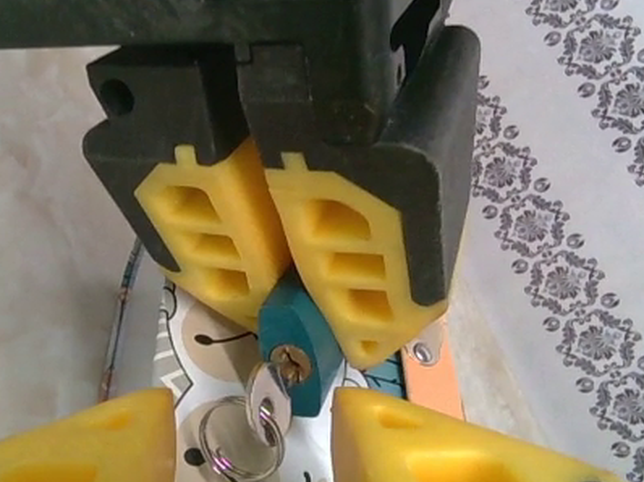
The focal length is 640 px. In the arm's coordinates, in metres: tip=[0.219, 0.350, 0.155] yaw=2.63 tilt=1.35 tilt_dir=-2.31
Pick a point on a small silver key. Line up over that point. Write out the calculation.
Small silver key: pixel (272, 397)
Spot straight below the gripper: below the picture
Error right in the picture ≈ 0.020 m
Error up in the picture ≈ 0.016 m
Picture right, in the arm's axes = (cos(yaw), sin(yaw)) = (cos(2.63), sin(2.63)) = (-0.872, 0.490)
Picture up, in the arm's axes = (-sin(yaw), cos(yaw)) = (-0.490, -0.872)
Move = error right × picture right + error up × picture up = 0.020 × (-0.872, 0.490) + 0.016 × (-0.490, -0.872) = (-0.025, -0.004) m
Goal = tip + move = (0.219, 0.350) + (-0.025, -0.004) = (0.194, 0.346) m
Length of the move = √((-0.025)² + (-0.004)²) = 0.025 m
Lined up before moving (within 0.02 m)? 0.025 ≥ 0.02, so no
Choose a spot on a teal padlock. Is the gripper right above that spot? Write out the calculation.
Teal padlock: pixel (301, 330)
Spot straight below the gripper: below the picture
Error right in the picture ≈ 0.013 m
Error up in the picture ≈ 0.021 m
Picture right, in the arm's axes = (cos(yaw), sin(yaw)) = (cos(2.63), sin(2.63)) = (-0.872, 0.490)
Picture up, in the arm's axes = (-sin(yaw), cos(yaw)) = (-0.490, -0.872)
Move = error right × picture right + error up × picture up = 0.013 × (-0.872, 0.490) + 0.021 × (-0.490, -0.872) = (-0.022, -0.012) m
Goal = tip + move = (0.219, 0.350) + (-0.022, -0.012) = (0.197, 0.338) m
Length of the move = √((-0.022)² + (-0.012)²) = 0.025 m
Lined up (within 0.02 m)? 0.025 ≥ 0.02, so no
